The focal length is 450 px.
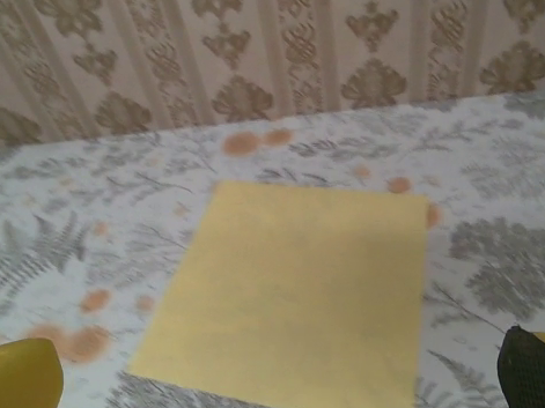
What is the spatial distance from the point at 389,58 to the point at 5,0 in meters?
0.377

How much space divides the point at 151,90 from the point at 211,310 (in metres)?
0.261

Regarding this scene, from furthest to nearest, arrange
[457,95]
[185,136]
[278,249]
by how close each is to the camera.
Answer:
[185,136]
[457,95]
[278,249]

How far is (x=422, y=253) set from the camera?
352 millimetres

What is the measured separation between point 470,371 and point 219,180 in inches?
10.77

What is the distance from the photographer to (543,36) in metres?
0.417

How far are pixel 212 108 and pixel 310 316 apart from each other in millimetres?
268

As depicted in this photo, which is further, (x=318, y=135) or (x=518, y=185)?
(x=318, y=135)

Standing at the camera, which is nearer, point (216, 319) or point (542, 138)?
point (216, 319)

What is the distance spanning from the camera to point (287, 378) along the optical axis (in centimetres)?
30.5

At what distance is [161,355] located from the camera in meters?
0.332

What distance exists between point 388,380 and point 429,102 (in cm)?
30.5

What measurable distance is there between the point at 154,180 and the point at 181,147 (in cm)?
5.4

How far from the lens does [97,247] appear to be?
0.416 metres

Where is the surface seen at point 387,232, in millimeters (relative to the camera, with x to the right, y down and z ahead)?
(94, 24, 372)

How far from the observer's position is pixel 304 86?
47.3 centimetres

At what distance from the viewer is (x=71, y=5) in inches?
16.67

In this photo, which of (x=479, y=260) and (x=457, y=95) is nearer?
(x=479, y=260)

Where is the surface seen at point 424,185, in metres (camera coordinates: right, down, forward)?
(0.135, -0.017, 0.400)

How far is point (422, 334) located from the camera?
1.013 feet

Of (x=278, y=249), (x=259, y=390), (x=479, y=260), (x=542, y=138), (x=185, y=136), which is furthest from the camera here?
(x=185, y=136)

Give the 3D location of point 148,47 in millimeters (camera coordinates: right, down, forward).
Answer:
(-125, -158, 451)

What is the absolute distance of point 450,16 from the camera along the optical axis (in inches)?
16.12
